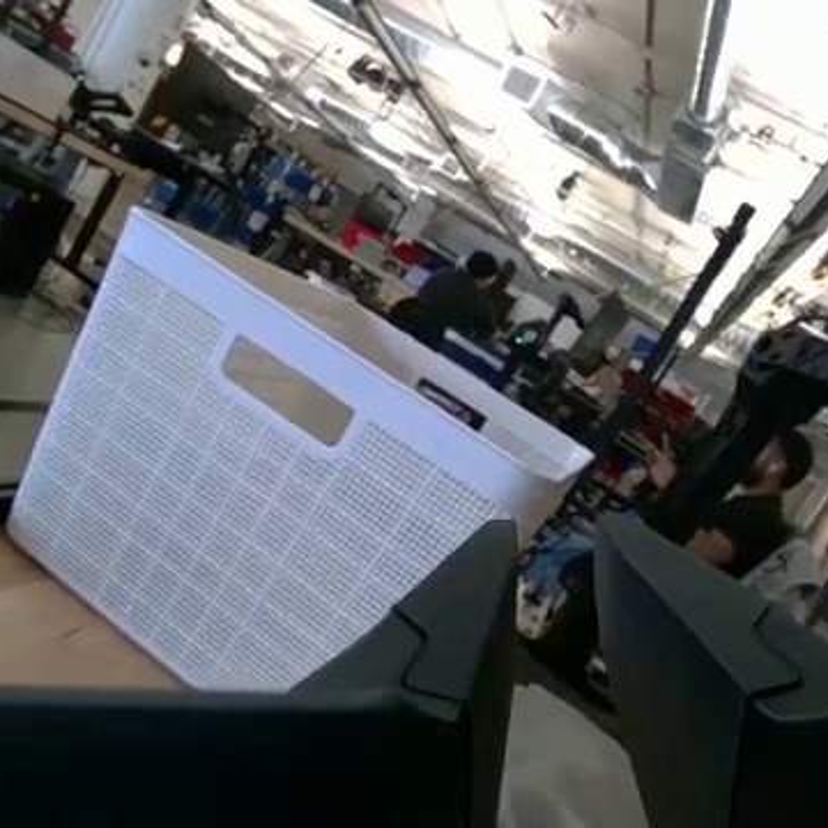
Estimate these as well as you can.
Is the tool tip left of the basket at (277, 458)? no
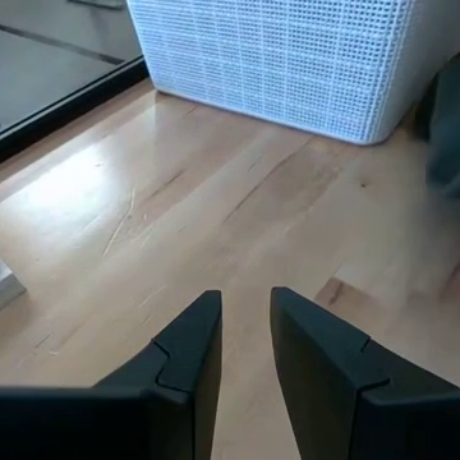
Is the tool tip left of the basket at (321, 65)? yes
